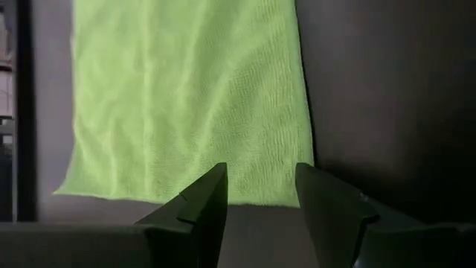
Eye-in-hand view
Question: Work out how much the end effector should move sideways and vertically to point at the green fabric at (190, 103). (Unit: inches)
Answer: Left by 1.7 inches, up by 0.8 inches.

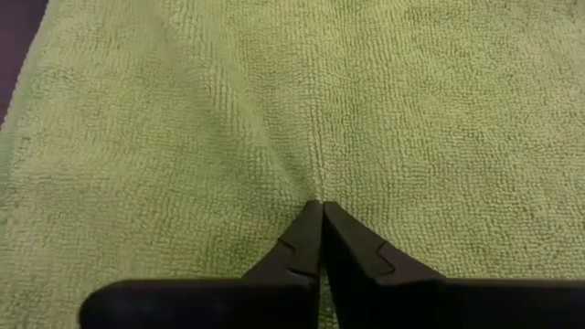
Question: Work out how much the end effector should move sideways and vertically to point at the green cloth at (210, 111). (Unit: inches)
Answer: Left by 1.7 inches, up by 1.4 inches.

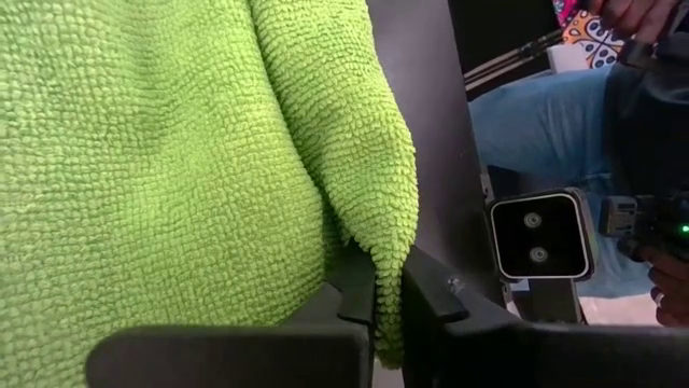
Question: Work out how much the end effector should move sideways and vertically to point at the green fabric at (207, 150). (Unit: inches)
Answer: Left by 1.8 inches, up by 1.4 inches.

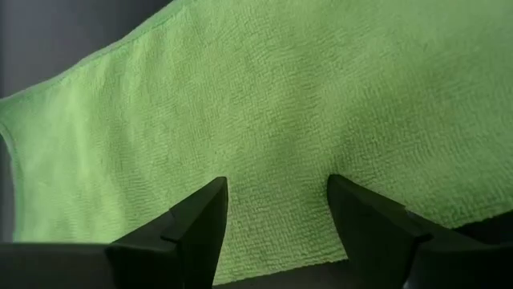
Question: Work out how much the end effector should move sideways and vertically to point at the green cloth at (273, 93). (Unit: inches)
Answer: Left by 0.1 inches, up by 1.5 inches.

